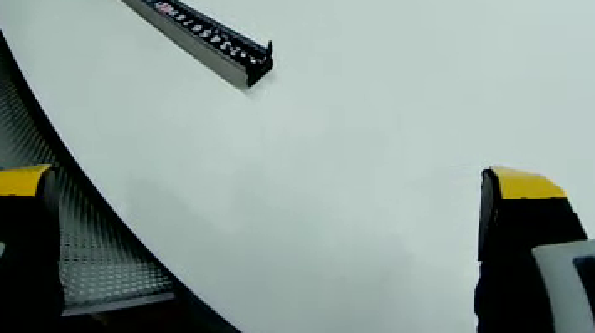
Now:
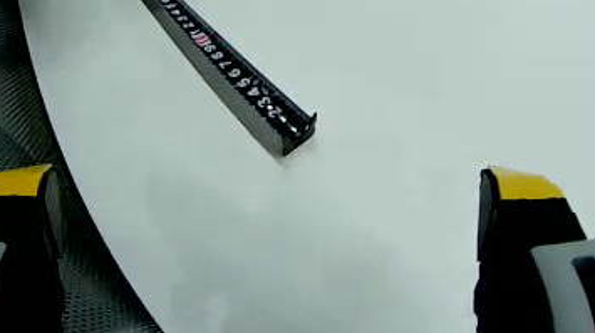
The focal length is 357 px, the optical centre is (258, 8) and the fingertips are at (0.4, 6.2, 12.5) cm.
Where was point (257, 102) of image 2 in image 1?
[219, 46]
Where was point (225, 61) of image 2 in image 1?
[188, 20]
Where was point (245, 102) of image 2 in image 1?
[209, 48]
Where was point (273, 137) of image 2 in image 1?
[237, 71]
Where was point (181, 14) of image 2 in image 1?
out of view
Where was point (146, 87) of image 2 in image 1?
[121, 55]
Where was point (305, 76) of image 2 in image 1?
[259, 25]
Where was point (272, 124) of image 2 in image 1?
[234, 60]
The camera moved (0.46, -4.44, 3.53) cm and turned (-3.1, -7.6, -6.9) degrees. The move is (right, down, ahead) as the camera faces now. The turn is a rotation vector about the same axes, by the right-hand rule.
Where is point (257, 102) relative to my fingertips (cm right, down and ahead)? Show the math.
In image 1: (219, 46)
Lens distortion: small
With the camera's turn undone = (219, 46) rotated by (3.1, 7.6, 6.9) degrees = (263, 24)
Disparity in y = 24 - 102 = -78 px
Pixels from centre = 24 - 8 = 16 px
Depth = (focal length × move down - pixels from centre × move ahead) / disparity = (357 × (-4.44) - 16 × 3.53) / (-78) = (-1585.08 - 56.48) / (-78) = -1641.56 / (-78) = 21.0 cm
Right of the camera ≈ -0.1 cm
Down from the camera ≈ 5.7 cm
Offset = (right, down, depth) - fingertips = (-0.1, 5.7, 21.0) - (0.4, 6.2, 12.5) = (-0.5, -0.5, 8.5) cm
Between the fingers? no
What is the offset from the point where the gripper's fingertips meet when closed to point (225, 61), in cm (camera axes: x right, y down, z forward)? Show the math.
In image 1: (188, 20)
Lens distortion: small
With the camera's turn undone = (188, 20) rotated by (3.1, 7.6, 6.9) degrees = (236, -5)
Disparity in y = -5 - 61 = -66 px
Pixels from centre = -5 - 8 = -13 px
Depth = (focal length × move down - pixels from centre × move ahead) / disparity = (357 × (-4.44) - (-13) × 3.53) / (-66) = (-1585.08 - (-45.89)) / (-66) = -1539.19 / (-66) = 23.3 cm
Right of the camera = (x - centre x) × depth / focal length = (225 - 258) × 23.3 / 357 = -2.2 cm
Down from the camera = (y - centre y) × depth / focal length = (61 - 8) × 23.3 / 357 = 3.5 cm
Offset = (right, down, depth) - fingertips = (-2.2, 3.5, 23.3) - (0.4, 6.2, 12.5) = (-2.6, -2.7, 10.8) cm
Between the fingers? no
